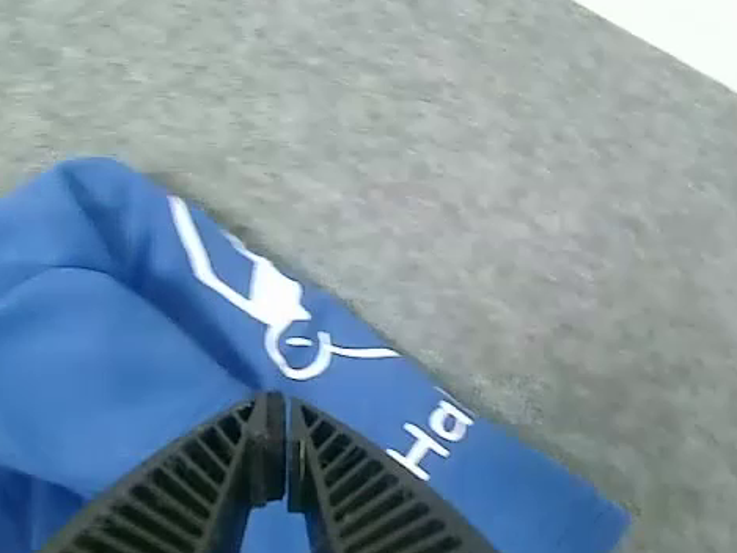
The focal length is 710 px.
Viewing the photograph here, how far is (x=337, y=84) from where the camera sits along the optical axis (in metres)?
0.337

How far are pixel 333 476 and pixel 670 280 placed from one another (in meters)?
0.259

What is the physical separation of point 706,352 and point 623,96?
125mm

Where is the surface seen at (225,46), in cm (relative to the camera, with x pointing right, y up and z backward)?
(-6.8, 10.9, -33.6)

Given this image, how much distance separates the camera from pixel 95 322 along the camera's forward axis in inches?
9.36

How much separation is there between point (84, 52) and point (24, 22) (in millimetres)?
32

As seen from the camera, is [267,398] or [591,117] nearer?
[267,398]

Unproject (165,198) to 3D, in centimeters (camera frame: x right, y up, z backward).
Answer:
(-7.9, 3.0, -27.3)

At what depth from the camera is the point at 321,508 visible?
0.102m

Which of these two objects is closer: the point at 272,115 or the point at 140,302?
the point at 140,302

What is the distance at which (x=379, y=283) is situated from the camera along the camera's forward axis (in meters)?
0.314

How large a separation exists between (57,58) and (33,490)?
0.635 feet

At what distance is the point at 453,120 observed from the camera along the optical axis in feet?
1.106

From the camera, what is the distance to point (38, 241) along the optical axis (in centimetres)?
24.7

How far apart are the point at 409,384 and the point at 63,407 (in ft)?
0.426

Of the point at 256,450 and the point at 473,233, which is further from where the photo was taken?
the point at 473,233

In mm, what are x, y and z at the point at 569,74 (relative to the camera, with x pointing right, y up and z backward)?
(96, 96, -348)

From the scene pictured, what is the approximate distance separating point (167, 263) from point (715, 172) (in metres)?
0.254

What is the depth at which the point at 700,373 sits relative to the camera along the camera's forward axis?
0.317m

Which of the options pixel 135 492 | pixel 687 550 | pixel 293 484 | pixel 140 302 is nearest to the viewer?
pixel 135 492

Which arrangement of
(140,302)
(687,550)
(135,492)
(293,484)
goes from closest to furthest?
(135,492)
(293,484)
(140,302)
(687,550)

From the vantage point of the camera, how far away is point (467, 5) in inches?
13.88

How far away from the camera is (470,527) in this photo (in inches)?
3.75
